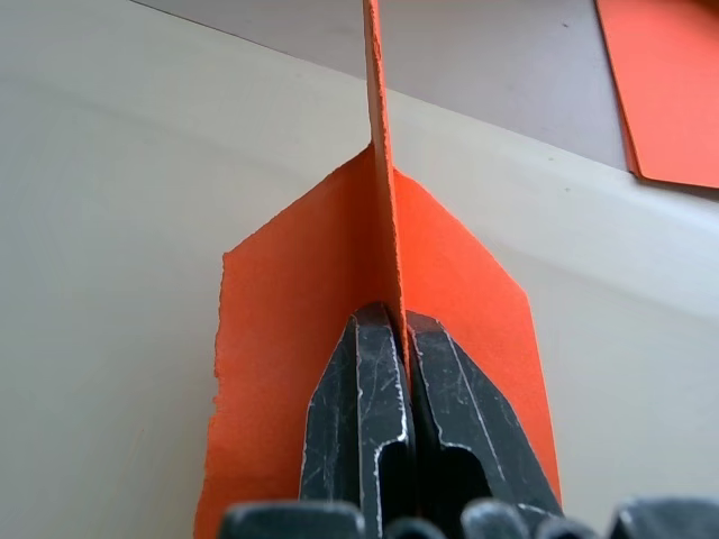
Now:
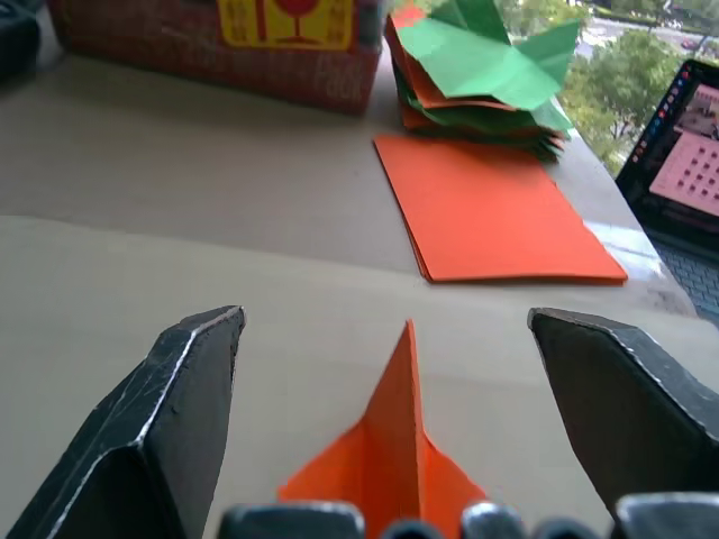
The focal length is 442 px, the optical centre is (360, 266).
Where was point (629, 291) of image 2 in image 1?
out of view
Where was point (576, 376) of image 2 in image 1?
on the gripper
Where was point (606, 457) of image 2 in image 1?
on the gripper
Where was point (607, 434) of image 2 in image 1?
on the gripper
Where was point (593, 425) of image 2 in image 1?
on the gripper
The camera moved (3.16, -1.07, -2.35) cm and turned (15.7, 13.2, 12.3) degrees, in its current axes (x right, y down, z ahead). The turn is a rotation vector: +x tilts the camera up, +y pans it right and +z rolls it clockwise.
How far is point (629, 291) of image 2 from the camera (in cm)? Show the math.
Match in image 1: out of view, so can't triangulate
Estimated depth ≈ 28.8 cm
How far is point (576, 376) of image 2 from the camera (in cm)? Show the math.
Match in image 1: it moves with the camera, so can't triangulate
Estimated depth ≈ 8.5 cm
